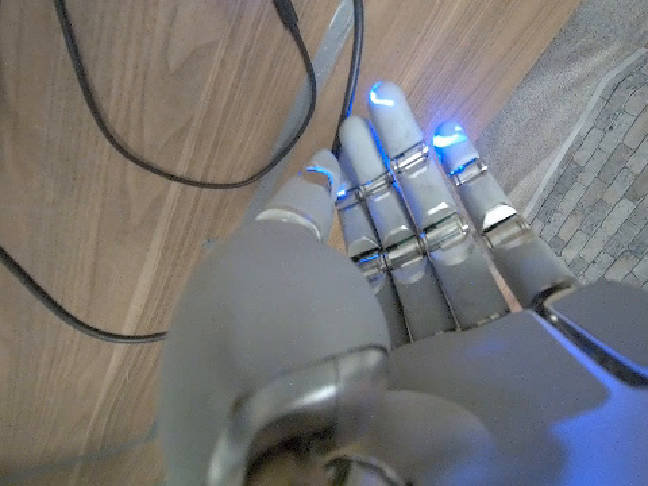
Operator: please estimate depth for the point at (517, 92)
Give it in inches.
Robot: 16.0 inches or so.
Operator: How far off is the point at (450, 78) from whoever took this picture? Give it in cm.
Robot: I'd estimate 33.5 centimetres.
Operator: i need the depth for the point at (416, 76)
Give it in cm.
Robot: The point at (416, 76) sits about 31.5 centimetres away.
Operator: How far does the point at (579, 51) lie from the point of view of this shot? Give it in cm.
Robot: It's roughly 36.8 centimetres from the lens.
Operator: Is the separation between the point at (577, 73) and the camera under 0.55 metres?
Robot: yes
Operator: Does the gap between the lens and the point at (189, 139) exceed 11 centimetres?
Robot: yes
